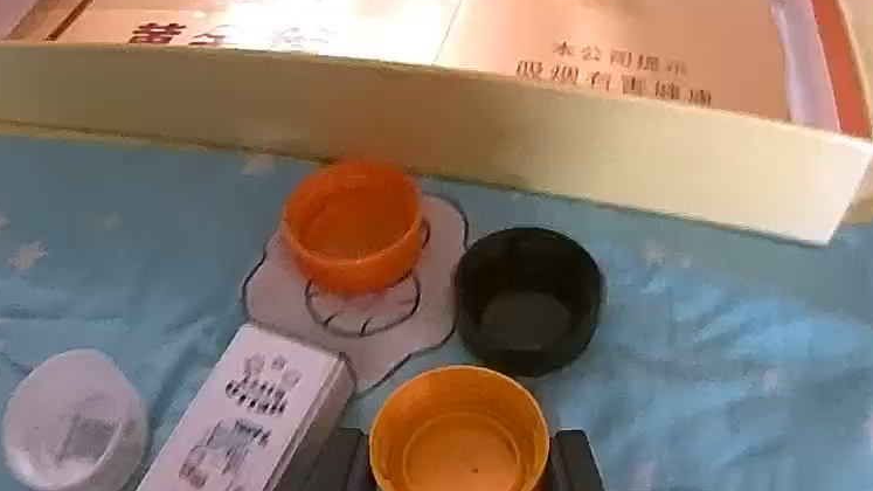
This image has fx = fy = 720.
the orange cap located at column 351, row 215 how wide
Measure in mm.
My estimate is 31 mm.
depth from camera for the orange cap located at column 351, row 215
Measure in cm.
It's 16.0 cm away.
